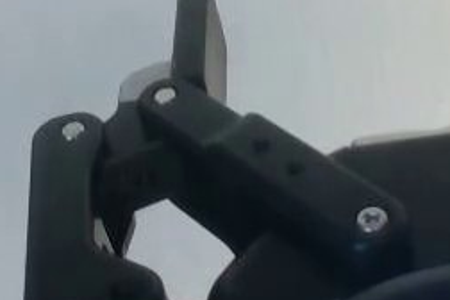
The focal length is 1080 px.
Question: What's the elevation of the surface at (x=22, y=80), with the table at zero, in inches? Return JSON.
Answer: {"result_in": 0.0}

